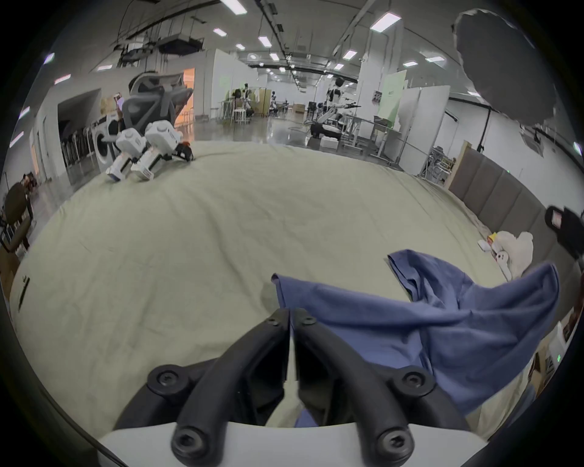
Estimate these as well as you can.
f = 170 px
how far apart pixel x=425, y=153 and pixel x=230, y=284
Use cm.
297.1 cm
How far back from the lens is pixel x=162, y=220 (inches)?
10.1 in
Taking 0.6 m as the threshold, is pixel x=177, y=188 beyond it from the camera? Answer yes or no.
no
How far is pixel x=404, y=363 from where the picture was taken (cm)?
13.3 cm
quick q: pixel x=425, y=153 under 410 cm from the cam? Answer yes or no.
yes
